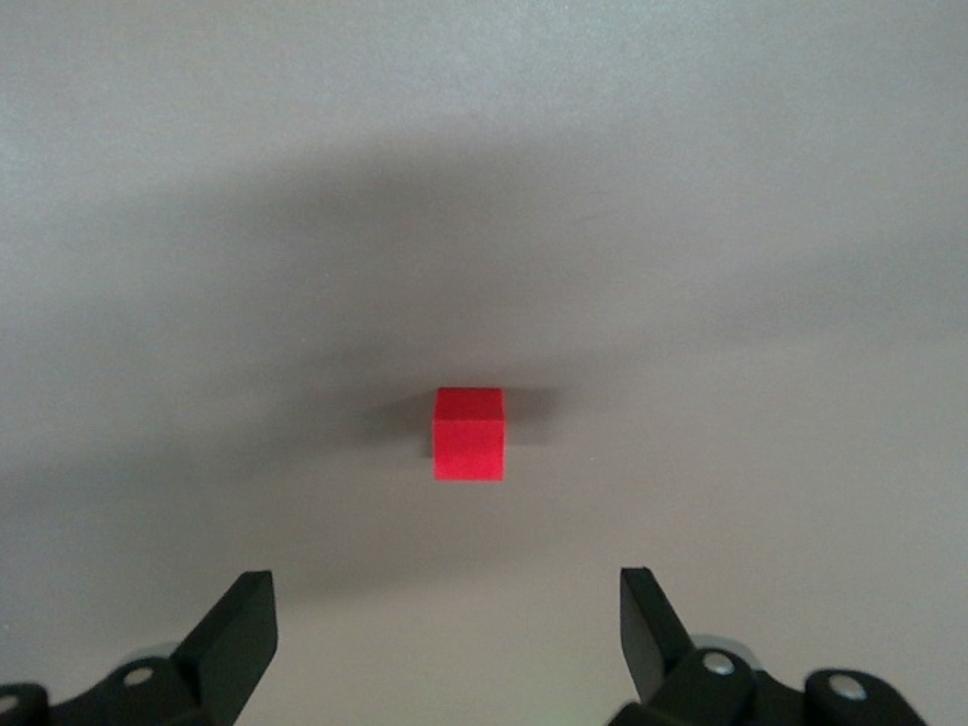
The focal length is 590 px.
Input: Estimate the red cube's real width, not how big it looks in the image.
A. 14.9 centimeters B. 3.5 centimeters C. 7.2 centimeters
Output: B.
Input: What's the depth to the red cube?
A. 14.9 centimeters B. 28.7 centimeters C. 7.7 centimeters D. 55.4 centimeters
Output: B.
